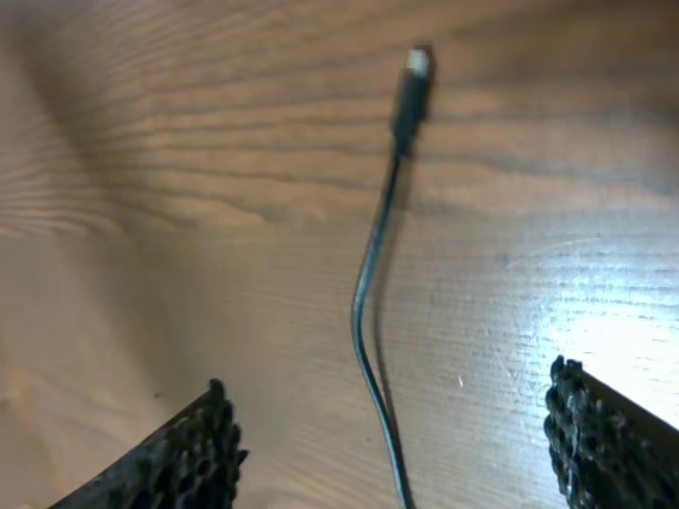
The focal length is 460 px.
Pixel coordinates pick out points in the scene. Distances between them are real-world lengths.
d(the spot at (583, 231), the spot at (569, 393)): 7.7 centimeters
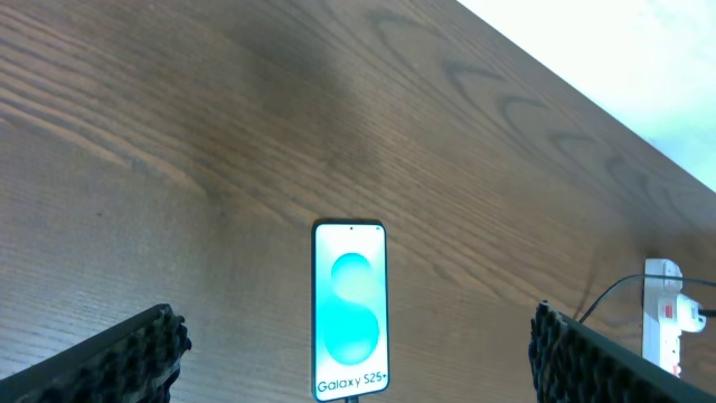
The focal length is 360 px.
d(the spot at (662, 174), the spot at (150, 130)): 79.8 centimeters
